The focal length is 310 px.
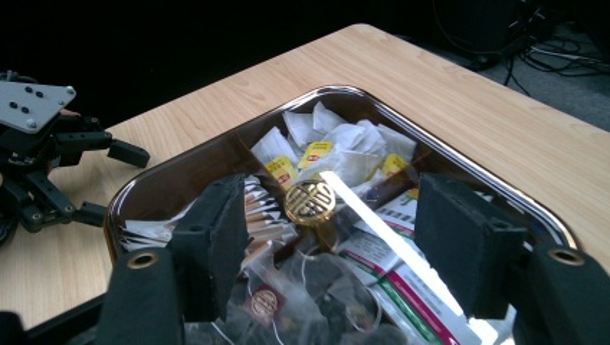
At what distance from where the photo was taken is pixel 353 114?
32.2 centimetres

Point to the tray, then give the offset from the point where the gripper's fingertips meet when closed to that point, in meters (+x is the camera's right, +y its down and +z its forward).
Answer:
(479, 181), offset (0.122, 0.001, 0.120)

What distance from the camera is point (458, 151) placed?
0.244 metres

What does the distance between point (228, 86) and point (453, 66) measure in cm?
32.1

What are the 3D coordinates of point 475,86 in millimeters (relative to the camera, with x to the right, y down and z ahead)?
(218, -109, 397)

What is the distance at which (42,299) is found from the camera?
10.42 inches

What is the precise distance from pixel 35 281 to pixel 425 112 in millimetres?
430

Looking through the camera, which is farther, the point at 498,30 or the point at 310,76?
the point at 498,30

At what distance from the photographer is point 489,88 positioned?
393 millimetres

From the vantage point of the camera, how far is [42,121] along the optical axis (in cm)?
25.4

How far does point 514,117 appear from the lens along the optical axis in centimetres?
35.3

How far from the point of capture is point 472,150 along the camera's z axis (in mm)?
327

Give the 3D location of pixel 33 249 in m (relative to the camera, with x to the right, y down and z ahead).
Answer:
(-0.262, 0.075, 0.300)

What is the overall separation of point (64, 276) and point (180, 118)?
8.76 inches

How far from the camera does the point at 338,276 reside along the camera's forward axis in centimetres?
19.1

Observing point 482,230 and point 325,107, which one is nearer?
point 482,230

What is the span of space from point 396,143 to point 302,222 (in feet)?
0.434

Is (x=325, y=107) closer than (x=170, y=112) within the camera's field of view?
Yes

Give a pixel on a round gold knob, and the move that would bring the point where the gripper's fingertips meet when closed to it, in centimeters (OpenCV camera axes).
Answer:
(310,201), offset (-0.5, 1.2, 8.6)
